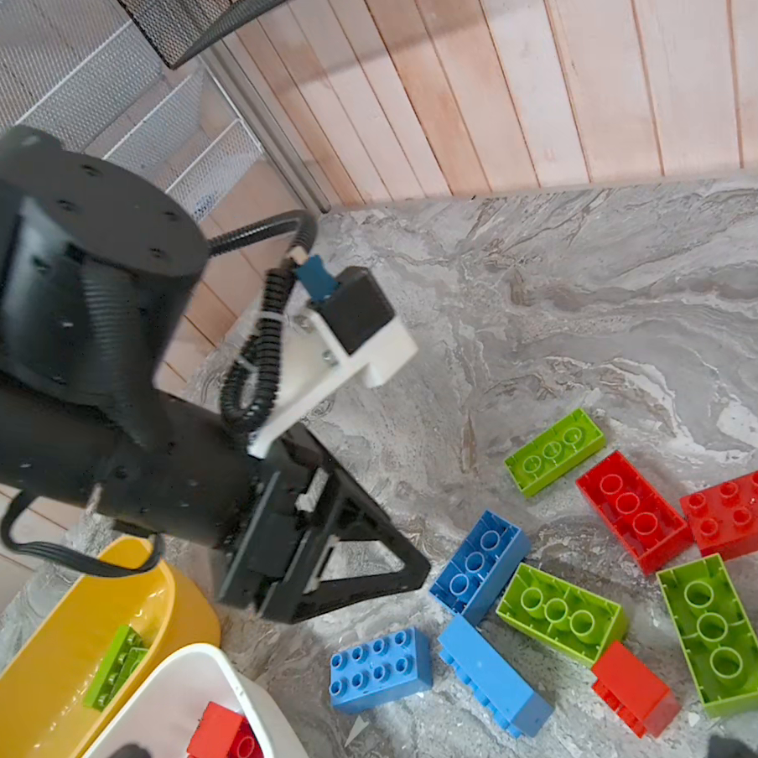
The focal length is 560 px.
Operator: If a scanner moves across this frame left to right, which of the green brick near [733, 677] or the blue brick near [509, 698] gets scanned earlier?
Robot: the blue brick
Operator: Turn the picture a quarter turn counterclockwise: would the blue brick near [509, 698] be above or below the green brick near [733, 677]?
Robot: below
